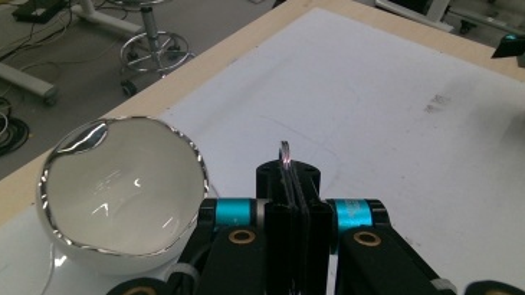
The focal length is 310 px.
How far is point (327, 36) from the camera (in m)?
0.563
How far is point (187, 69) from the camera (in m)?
0.525
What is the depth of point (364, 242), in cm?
7.1
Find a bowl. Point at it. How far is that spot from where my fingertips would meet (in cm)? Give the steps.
Where the fingertips would meet: at (281, 193), depth ≈ 11.4 cm
Bowl: at (121, 189), depth ≈ 30.4 cm
Ahead = object depth − fingertip depth = 30.4 − 11.4 = 19.0 cm
Right of the fingertips ≈ -13.9 cm
Down from the fingertips ≈ 0.8 cm
Straight-line distance = √(ahead² + right² + down²) = √(19.0² + (-13.9)² + 0.8²) = 23.6 cm
